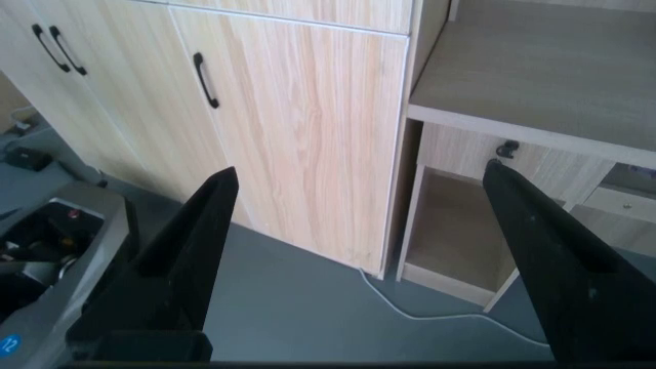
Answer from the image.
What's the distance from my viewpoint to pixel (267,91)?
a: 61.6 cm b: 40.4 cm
a: 61.6 cm

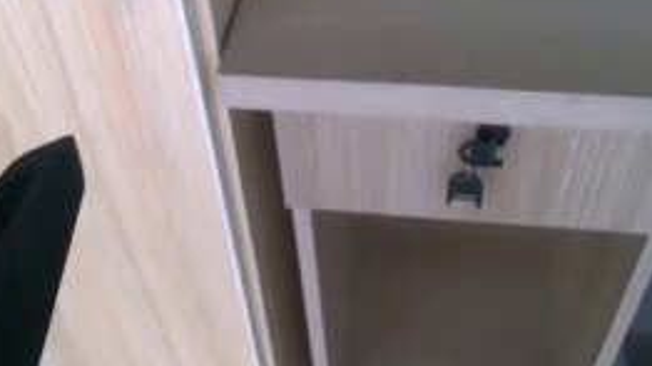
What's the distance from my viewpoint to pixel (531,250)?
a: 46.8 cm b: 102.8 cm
b: 102.8 cm

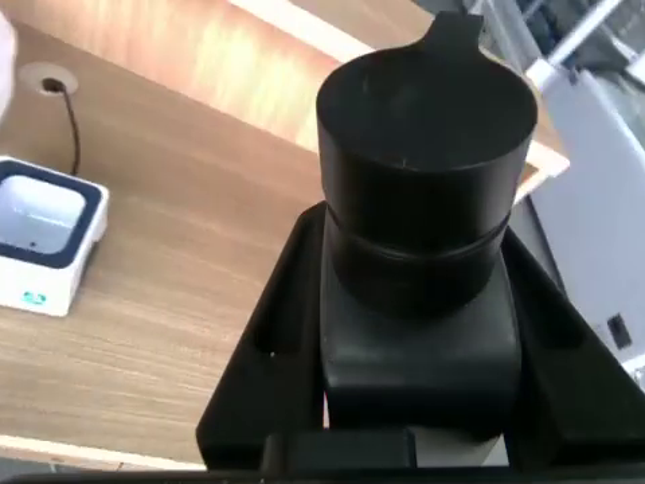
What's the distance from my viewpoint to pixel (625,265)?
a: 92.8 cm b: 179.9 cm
b: 179.9 cm

